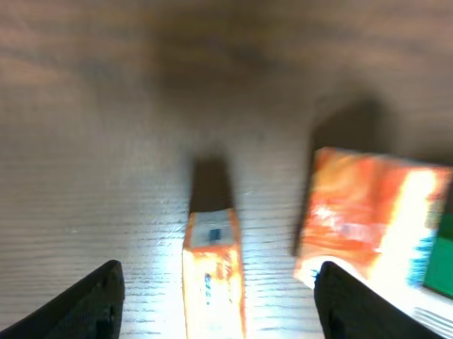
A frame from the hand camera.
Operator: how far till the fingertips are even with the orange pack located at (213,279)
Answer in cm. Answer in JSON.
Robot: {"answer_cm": 2.1}
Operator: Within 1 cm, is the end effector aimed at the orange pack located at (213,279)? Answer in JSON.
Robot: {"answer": false}
